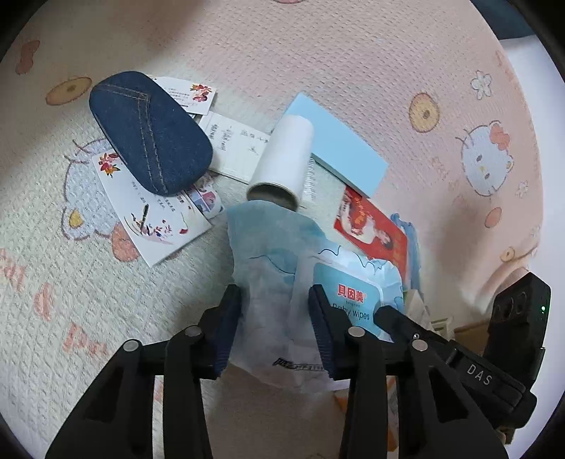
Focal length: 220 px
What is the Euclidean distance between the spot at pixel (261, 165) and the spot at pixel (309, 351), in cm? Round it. 14 cm
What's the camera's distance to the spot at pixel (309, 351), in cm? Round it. 11 cm
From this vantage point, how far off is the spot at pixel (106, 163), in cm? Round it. 13 cm
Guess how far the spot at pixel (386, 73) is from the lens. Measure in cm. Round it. 21 cm
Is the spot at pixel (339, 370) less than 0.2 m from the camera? yes
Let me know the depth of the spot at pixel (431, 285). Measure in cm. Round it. 36 cm
